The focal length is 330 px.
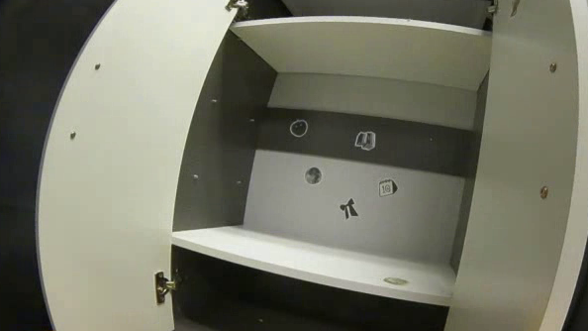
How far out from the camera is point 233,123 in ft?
2.179

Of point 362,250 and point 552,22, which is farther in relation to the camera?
point 362,250

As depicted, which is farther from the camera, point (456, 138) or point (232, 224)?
point (232, 224)

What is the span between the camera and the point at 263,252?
0.518 metres

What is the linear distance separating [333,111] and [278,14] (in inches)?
12.39

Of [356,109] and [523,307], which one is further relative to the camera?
[356,109]

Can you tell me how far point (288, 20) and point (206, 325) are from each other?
0.706m

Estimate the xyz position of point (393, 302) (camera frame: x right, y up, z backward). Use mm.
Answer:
(216, -360, -640)

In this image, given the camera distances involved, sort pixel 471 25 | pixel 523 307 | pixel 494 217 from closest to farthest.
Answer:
pixel 523 307 → pixel 494 217 → pixel 471 25

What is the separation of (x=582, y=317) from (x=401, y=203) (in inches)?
33.29

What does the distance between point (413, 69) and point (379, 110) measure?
12.9cm

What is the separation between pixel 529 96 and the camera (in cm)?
20.0

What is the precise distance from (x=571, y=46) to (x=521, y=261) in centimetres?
16.9

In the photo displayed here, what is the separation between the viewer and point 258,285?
2.537ft

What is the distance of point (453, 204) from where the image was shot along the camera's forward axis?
592mm

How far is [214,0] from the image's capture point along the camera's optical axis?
1.607 feet

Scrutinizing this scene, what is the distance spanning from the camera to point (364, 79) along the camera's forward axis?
2.303 feet

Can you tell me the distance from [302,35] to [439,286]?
21.83 inches

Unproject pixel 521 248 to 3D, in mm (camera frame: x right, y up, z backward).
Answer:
(151, -61, -166)

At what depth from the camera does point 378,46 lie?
54.1cm

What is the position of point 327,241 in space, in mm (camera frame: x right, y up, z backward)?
(70, -190, -683)

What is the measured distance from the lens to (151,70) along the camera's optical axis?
430 millimetres

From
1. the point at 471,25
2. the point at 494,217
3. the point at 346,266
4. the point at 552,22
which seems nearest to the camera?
the point at 552,22
